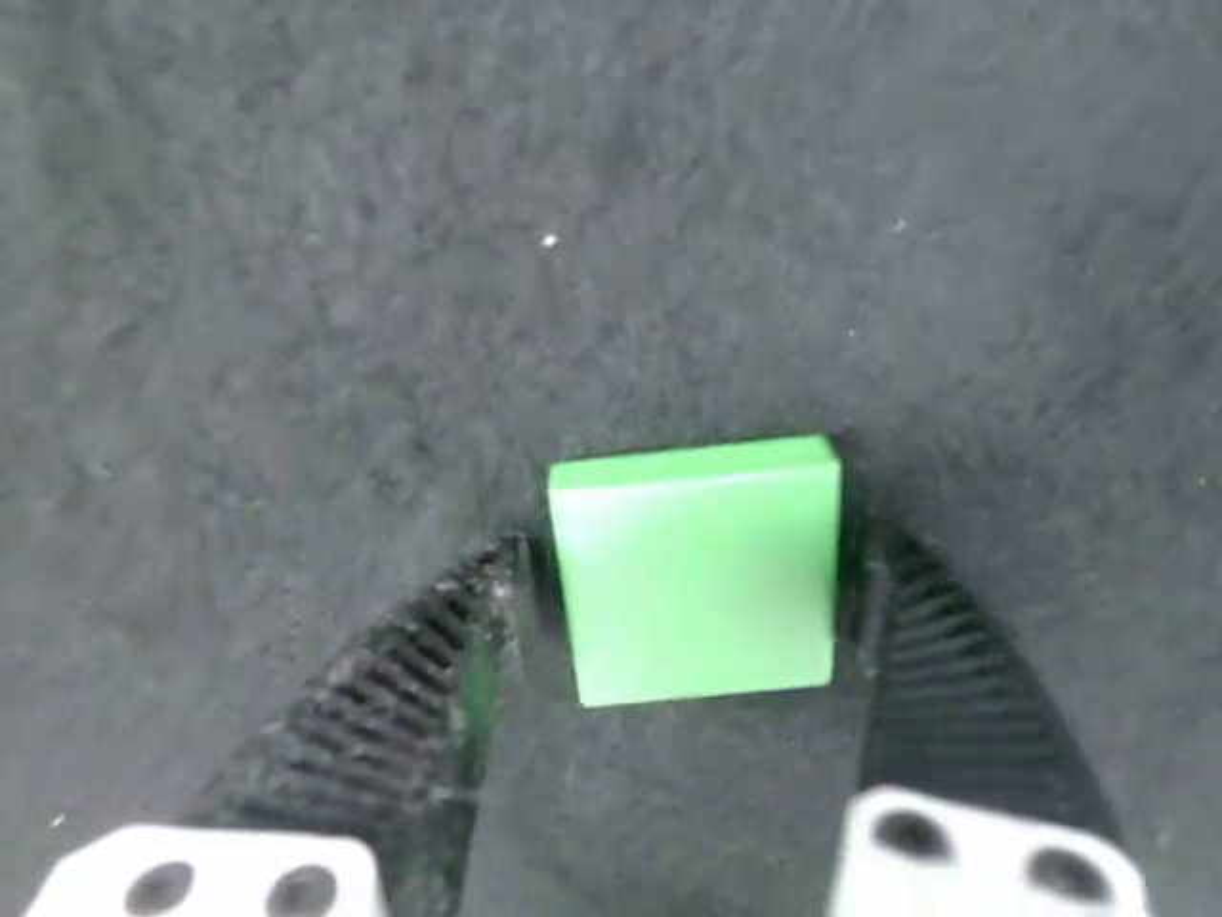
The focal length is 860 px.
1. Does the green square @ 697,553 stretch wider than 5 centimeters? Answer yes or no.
No
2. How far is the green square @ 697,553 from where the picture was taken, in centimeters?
11.4 centimeters
